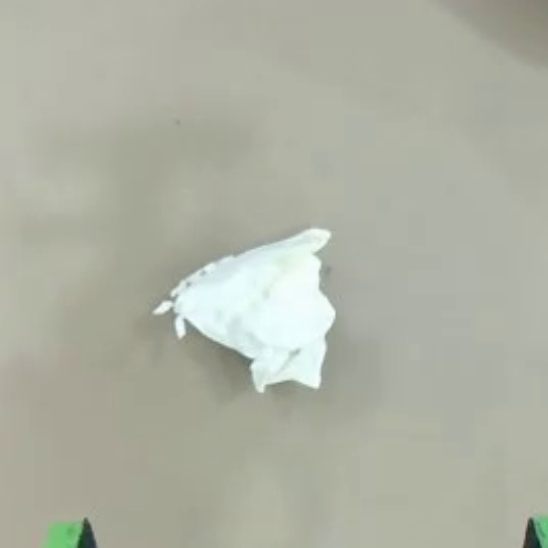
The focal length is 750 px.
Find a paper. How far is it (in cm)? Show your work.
Pixel: (256, 301)
Opposite edges: (175, 316), (332, 308)
Size in pixels = sqrt((332 - 175)**2 + (316 - 308)**2) = 157 px
Real size ~ 6.2 cm
Distance from the camera = focal length * real size / size in pixels = 750 * 6.2 / 157 = 29.6 cm
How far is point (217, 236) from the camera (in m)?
0.295
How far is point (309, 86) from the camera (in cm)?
29.5
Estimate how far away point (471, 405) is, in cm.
34.5
